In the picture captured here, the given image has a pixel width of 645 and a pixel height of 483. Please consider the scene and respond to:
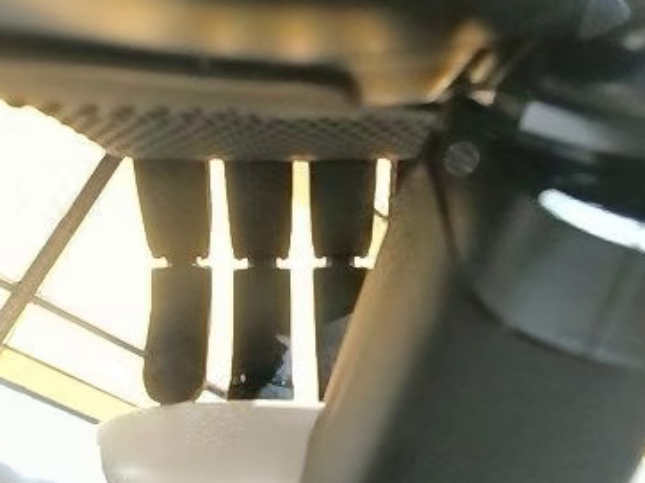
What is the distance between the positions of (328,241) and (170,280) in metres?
0.040

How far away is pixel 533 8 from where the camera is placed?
0.049 meters

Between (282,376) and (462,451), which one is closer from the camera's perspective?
(462,451)

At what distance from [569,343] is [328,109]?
0.036 m

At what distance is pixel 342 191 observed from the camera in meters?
0.129

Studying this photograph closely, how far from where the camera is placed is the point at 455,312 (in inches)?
1.83

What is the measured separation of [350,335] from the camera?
2.42 inches

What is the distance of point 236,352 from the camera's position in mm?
138

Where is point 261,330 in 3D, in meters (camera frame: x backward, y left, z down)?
(-0.136, 0.016, 0.023)

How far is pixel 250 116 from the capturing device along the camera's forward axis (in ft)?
0.234

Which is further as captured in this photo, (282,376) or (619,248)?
(282,376)

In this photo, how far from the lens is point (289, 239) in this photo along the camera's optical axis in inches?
5.62

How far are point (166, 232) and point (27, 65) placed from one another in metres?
0.079

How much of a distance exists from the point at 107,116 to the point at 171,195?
0.190 feet

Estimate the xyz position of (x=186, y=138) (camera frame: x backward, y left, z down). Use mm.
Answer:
(-82, 20, -15)

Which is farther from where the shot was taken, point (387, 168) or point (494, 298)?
point (387, 168)

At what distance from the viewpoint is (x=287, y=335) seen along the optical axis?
0.138 metres

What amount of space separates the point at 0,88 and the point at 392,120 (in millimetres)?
43

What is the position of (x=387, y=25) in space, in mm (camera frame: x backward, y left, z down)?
(-50, -6, -18)

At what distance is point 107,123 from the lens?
0.235 feet
